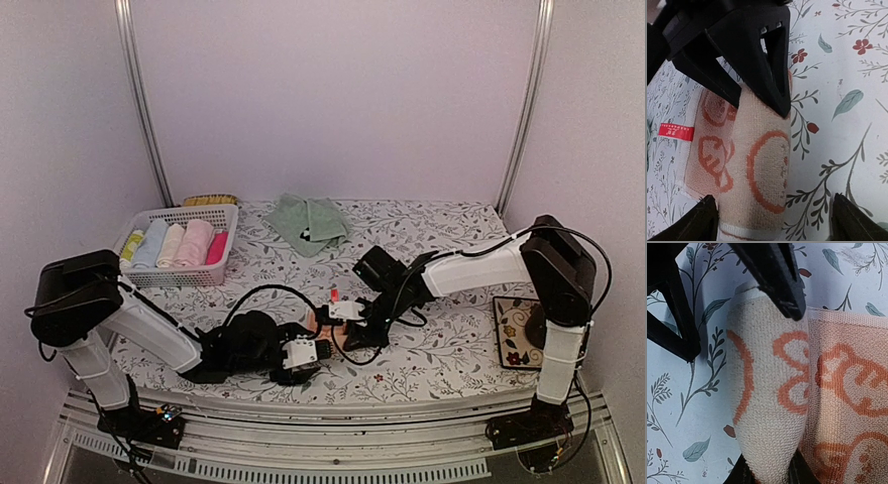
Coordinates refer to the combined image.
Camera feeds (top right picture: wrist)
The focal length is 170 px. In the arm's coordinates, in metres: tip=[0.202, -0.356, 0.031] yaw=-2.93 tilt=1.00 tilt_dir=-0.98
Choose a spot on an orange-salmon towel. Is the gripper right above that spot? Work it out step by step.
Orange-salmon towel: at (760, 165)
Going straight down, the gripper lands at: (774, 204)
Offset right in the picture ≈ -0.002 m
Offset up in the picture ≈ 0.023 m
Picture right, in the arm's axes = (cos(yaw), sin(yaw)) = (cos(-2.93), sin(-2.93)) = (-0.978, -0.210)
Picture up, in the arm's axes = (-sin(yaw), cos(yaw)) = (0.210, -0.978)
Move = offset right × picture right + offset up × picture up = -0.002 × (-0.978, -0.210) + 0.023 × (0.210, -0.978) = (0.007, -0.022) m
New position = tip + move = (0.202, -0.356) + (0.007, -0.022) = (0.209, -0.378) m
Distance to move = √(0.007² + (-0.022)²) = 0.023 m
Lined up (within 0.02 m)? 0.023 ≥ 0.02, so no
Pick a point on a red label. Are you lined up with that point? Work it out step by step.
Red label: at (676, 131)
Going straight down, the gripper lands at: (774, 204)
Offset right in the picture ≈ -0.125 m
Offset up in the picture ≈ 0.068 m
Picture right, in the arm's axes = (cos(yaw), sin(yaw)) = (cos(-2.93), sin(-2.93)) = (-0.978, -0.210)
Picture up, in the arm's axes = (-sin(yaw), cos(yaw)) = (0.210, -0.978)
Move = offset right × picture right + offset up × picture up = -0.125 × (-0.978, -0.210) + 0.068 × (0.210, -0.978) = (0.137, -0.040) m
New position = tip + move = (0.202, -0.356) + (0.137, -0.040) = (0.339, -0.396) m
Distance to move = √(0.137² + (-0.040)²) = 0.143 m
Lined up (within 0.02 m)? 0.143 ≥ 0.02, so no
